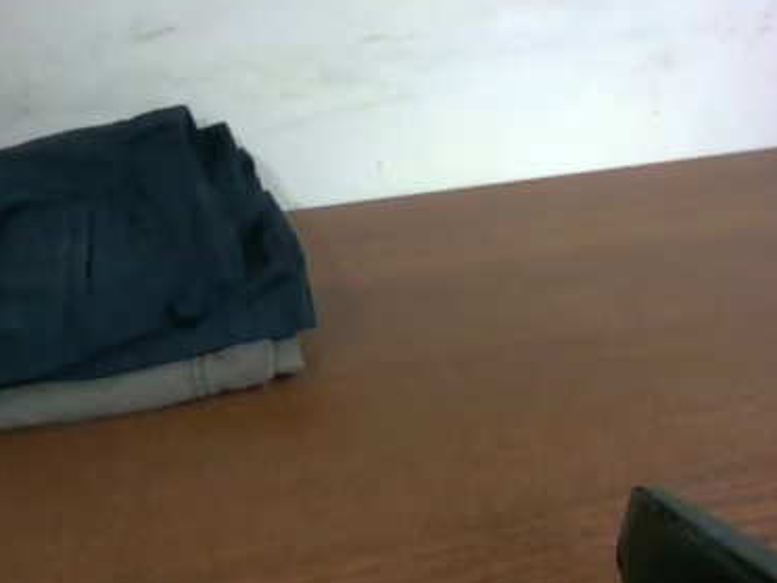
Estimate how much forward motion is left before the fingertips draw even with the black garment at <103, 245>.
340 mm
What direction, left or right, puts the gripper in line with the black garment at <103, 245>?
left
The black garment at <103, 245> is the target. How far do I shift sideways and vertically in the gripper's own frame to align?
128 mm to the left, 98 mm down
